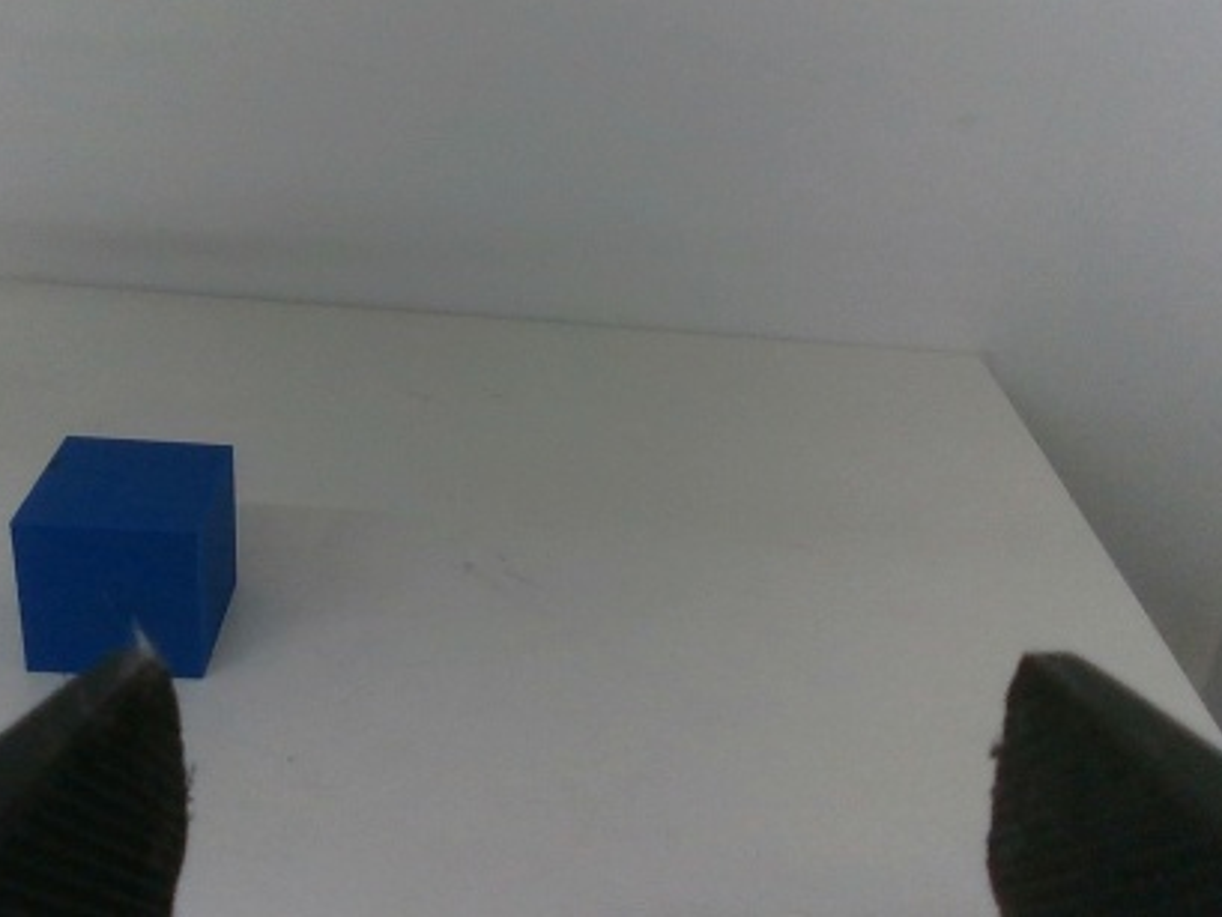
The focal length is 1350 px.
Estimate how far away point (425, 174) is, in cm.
62.8
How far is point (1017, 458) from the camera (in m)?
0.56
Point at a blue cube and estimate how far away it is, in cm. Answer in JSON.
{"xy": [123, 518], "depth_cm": 37.2}
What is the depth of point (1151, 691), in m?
0.42
